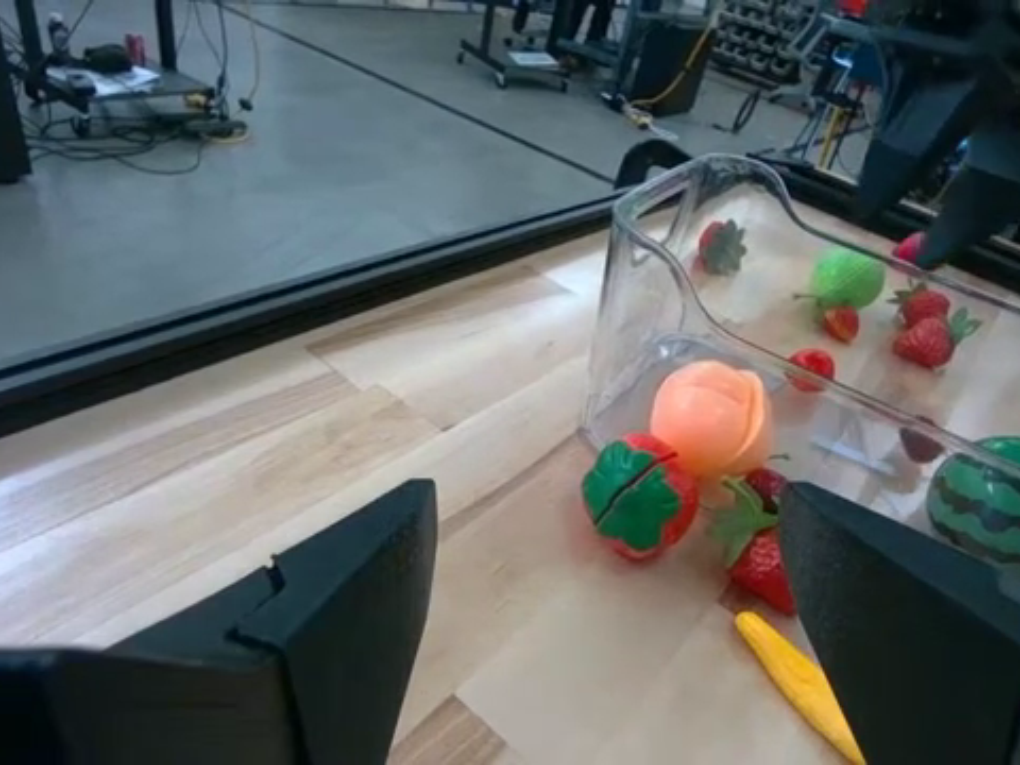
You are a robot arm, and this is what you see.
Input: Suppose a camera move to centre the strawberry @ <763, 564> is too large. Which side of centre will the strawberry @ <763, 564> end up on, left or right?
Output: Left.
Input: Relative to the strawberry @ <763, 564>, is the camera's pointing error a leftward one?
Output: Yes.
